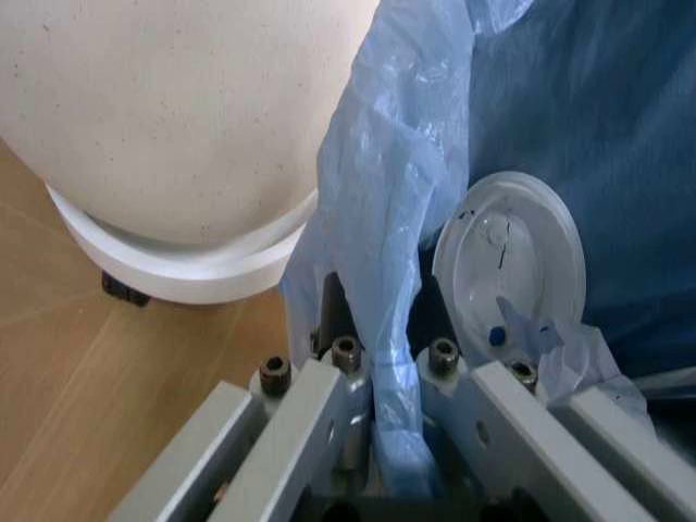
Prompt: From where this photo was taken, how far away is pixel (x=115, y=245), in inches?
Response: 14.6 inches

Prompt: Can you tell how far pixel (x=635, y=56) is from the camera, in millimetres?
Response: 161 millimetres

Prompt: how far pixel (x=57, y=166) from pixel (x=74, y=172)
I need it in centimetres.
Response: 1.3 centimetres

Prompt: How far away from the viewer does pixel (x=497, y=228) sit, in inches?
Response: 7.6 inches

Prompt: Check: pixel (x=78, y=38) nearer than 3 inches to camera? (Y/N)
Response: N

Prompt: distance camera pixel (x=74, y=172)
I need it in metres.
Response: 0.256 metres

